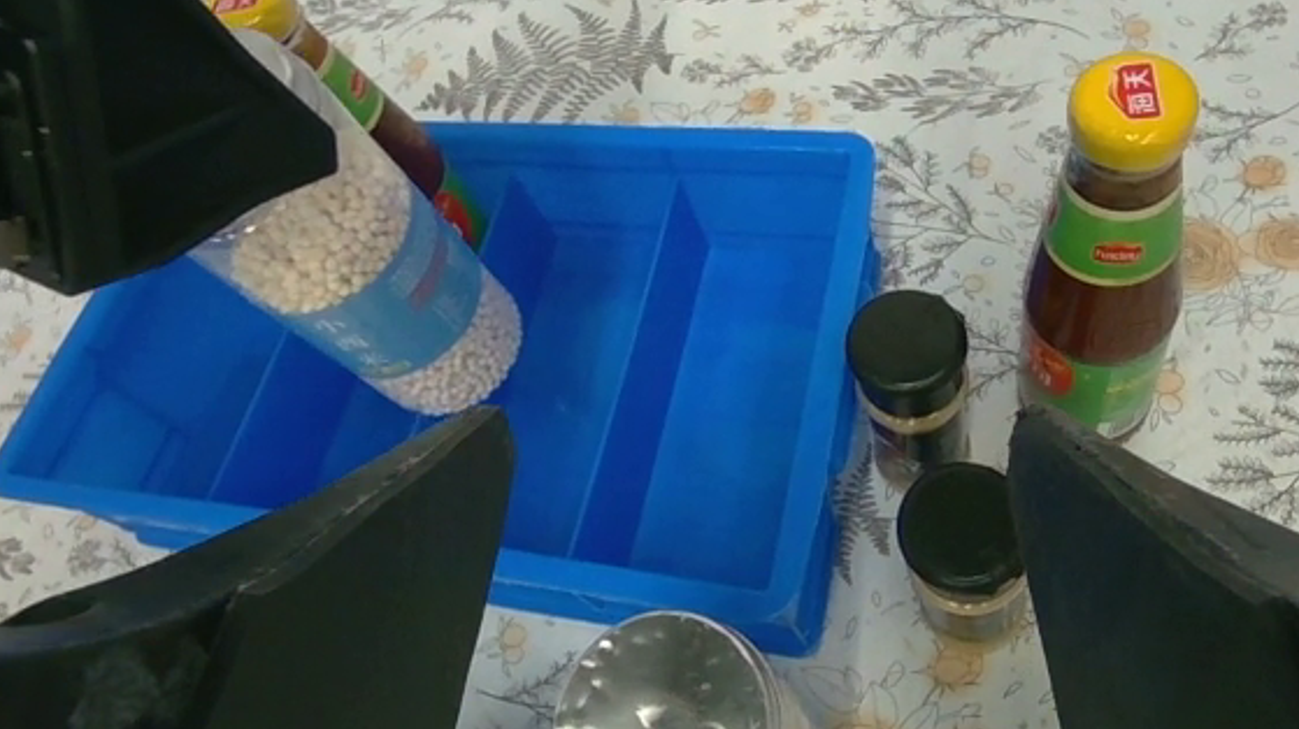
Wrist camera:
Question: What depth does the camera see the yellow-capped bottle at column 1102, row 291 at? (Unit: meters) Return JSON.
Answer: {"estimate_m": 0.312}

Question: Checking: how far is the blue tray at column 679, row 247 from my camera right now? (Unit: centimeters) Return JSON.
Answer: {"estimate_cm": 45.8}

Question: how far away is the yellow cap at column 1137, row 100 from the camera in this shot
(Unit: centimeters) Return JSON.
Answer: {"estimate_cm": 26.4}

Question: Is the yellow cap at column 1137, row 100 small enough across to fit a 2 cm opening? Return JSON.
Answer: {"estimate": false}

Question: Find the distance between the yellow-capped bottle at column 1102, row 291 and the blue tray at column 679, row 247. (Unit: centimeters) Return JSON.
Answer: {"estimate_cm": 20.6}

